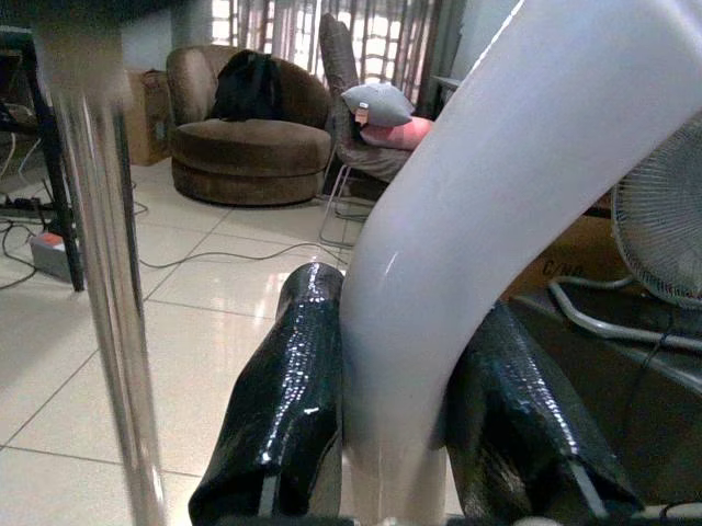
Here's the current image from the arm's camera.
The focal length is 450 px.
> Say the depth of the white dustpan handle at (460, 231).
5.9 cm
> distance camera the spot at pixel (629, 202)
75.8 cm
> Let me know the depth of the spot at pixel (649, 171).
73.9 cm
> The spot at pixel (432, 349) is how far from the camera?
6.4 cm
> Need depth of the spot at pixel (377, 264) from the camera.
6.5 cm
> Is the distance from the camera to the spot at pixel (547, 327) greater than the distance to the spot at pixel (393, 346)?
yes
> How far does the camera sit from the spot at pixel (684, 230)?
76.8 cm
